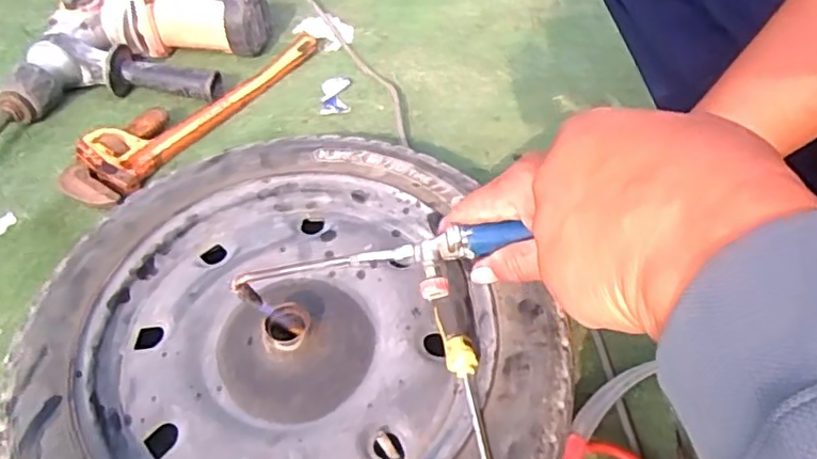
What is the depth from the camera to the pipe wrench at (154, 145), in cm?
77.8
